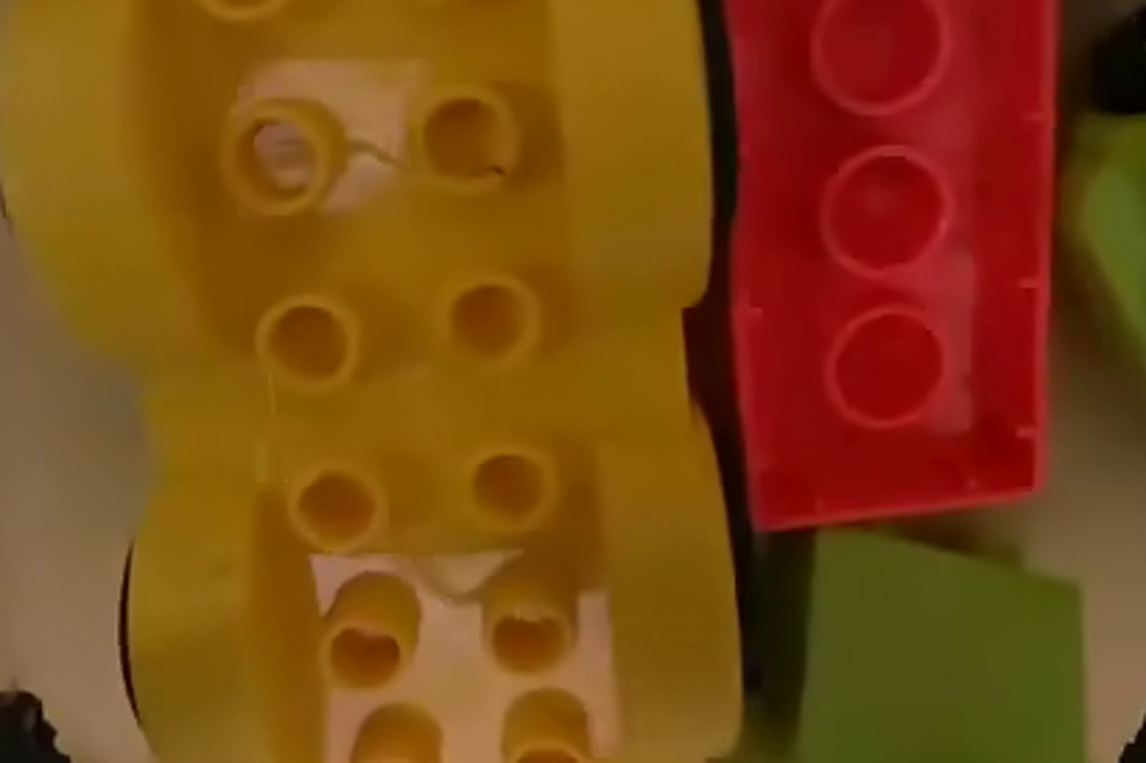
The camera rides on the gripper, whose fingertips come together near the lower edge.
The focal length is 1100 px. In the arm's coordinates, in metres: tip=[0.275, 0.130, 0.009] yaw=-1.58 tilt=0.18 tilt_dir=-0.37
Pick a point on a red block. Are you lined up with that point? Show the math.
Red block: pixel (806, 280)
Going straight down, the gripper lands at: (574, 657)
Offset right in the picture: about 0.025 m
Offset up in the picture: about 0.037 m
Picture right, in the arm's axes = (cos(yaw), sin(yaw)) = (cos(-1.58), sin(-1.58)) = (-0.009, -1.000)
Picture up, in the arm's axes = (-sin(yaw), cos(yaw)) = (1.000, -0.009)
Move = offset right * picture right + offset up * picture up = 0.025 * (-0.009, -1.000) + 0.037 * (1.000, -0.009) = (0.037, -0.025) m
Goal = tip + move = (0.275, 0.130) + (0.037, -0.025) = (0.312, 0.105) m
Distance to move = sqrt(0.037^2 + (-0.025)^2) = 0.045 m
Lined up (within 0.02 m)? 0.045 >= 0.02, so no
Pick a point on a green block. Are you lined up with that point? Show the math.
Green block: pixel (943, 691)
Going straight down, the gripper lands at: (574, 657)
Offset right in the picture: about 0.039 m
Offset up in the picture: about -0.005 m
Picture right, in the arm's axes = (cos(yaw), sin(yaw)) = (cos(-1.58), sin(-1.58)) = (-0.009, -1.000)
Picture up, in the arm's axes = (-sin(yaw), cos(yaw)) = (1.000, -0.009)
Move = offset right * picture right + offset up * picture up = 0.039 * (-0.009, -1.000) + (-0.005) * (1.000, -0.009) = (-0.005, -0.039) m
Goal = tip + move = (0.275, 0.130) + (-0.005, -0.039) = (0.270, 0.091) m
Distance to move = sqrt((-0.005)^2 + (-0.039)^2) = 0.039 m
Lined up (within 0.02 m)? 0.039 >= 0.02, so no
